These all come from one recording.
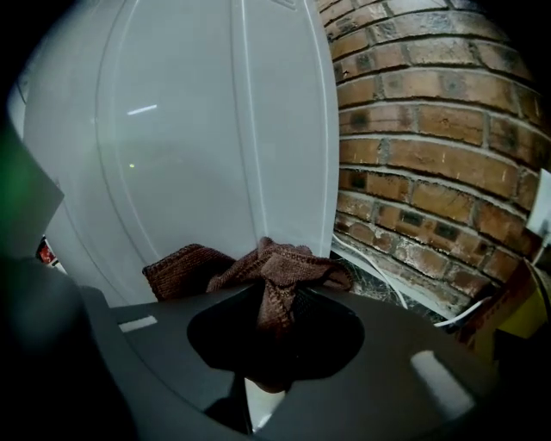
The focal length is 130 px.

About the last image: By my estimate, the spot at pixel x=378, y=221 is 23.7 centimeters from the camera.
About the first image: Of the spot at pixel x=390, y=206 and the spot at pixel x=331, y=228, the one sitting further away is the spot at pixel x=390, y=206.
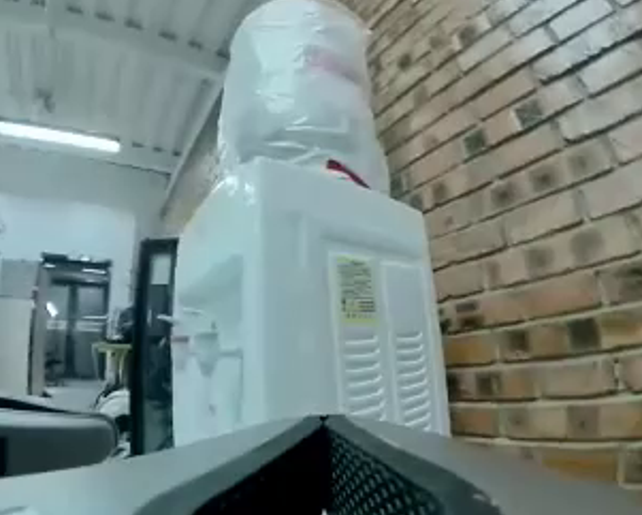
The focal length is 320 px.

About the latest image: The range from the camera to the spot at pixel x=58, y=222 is 313.9 centimeters.
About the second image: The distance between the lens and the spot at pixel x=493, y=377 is 47.5 centimeters.
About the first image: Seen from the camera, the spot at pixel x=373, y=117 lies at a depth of 17.4 centimeters.
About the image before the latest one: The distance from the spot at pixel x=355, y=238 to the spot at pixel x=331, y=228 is 17.7 centimeters.
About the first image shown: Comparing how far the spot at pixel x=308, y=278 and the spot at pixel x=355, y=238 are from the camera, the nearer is the spot at pixel x=308, y=278.
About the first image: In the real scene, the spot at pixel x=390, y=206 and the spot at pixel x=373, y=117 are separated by 17.4 centimeters, point to point.
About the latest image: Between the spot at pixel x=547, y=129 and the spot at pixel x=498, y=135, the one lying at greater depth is the spot at pixel x=498, y=135.
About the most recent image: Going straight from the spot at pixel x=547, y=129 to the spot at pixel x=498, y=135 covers 9.0 centimeters.
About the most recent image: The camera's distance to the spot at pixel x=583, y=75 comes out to 38.2 centimeters.
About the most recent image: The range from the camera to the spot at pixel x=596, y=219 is 37.2 centimeters.
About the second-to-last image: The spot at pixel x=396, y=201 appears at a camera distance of 19.4 centimeters.
